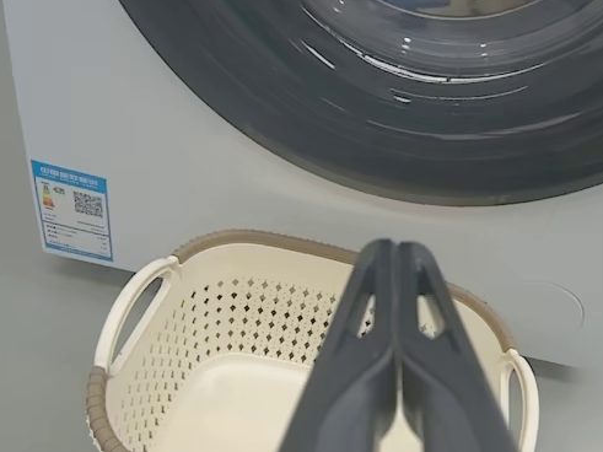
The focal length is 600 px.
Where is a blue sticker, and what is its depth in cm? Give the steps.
Location: (71, 193)
Edges: (38, 213), (108, 207)
Size in pixels = √((108 − 38)² + (213 − 207)²) = 70 px
Actual size ≈ 6.2 cm
Distance = focal length × actual size ÷ size in pixels = 600 × 6.2 ÷ 70 = 53.1 cm
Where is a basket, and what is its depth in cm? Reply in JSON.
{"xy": [192, 396], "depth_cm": 51.1}
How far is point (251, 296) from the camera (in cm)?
50.7
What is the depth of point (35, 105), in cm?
43.6
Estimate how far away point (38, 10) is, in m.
0.394
